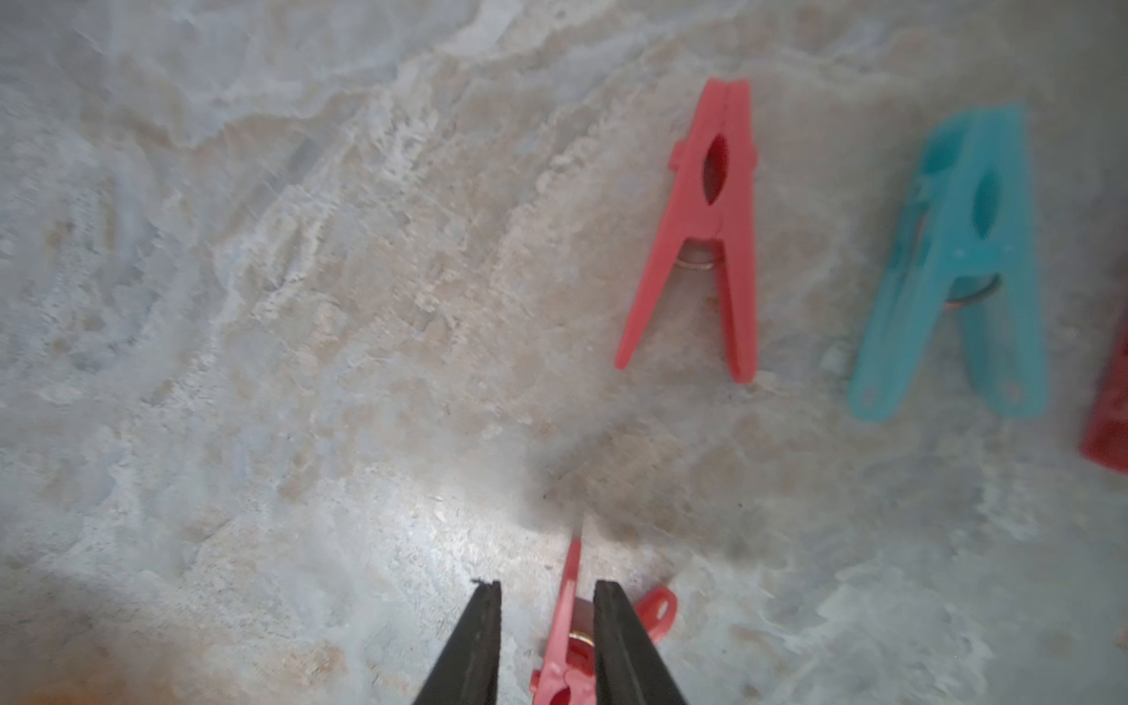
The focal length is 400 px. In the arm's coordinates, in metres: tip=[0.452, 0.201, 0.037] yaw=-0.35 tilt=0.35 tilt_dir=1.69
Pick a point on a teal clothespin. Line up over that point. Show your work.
Teal clothespin: at (964, 269)
Going straight down, the gripper lands at: (556, 567)
Error right in the picture ≈ 0.078 m
Error up in the picture ≈ 0.071 m
Picture right, in the arm's axes = (cos(yaw), sin(yaw)) = (cos(-0.35), sin(-0.35)) = (0.939, -0.343)
Picture up, in the arm's axes = (-sin(yaw), cos(yaw)) = (0.343, 0.939)
Move = error right × picture right + error up × picture up = 0.078 × (0.939, -0.343) + 0.071 × (0.343, 0.939) = (0.098, 0.040) m
Target = tip + move = (0.452, 0.201) + (0.098, 0.040) = (0.550, 0.241) m
Length of the move = √(0.098² + 0.040²) = 0.106 m
Lined up already (within 0.02 m)? 0.106 ≥ 0.02, so no
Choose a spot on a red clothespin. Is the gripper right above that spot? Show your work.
Red clothespin: at (564, 641)
Going straight down, the gripper lands at: (556, 567)
Error right in the picture ≈ 0.003 m
Error up in the picture ≈ -0.017 m
Picture right, in the arm's axes = (cos(yaw), sin(yaw)) = (cos(-0.35), sin(-0.35)) = (0.939, -0.343)
Picture up, in the arm's axes = (-sin(yaw), cos(yaw)) = (0.343, 0.939)
Move = error right × picture right + error up × picture up = 0.003 × (0.939, -0.343) + (-0.017) × (0.343, 0.939) = (-0.003, -0.017) m
Target = tip + move = (0.452, 0.201) + (-0.003, -0.017) = (0.449, 0.184) m
Length of the move = √((-0.003)² + (-0.017)²) = 0.017 m
Lined up (within 0.02 m)? 0.017 < 0.02, so yes
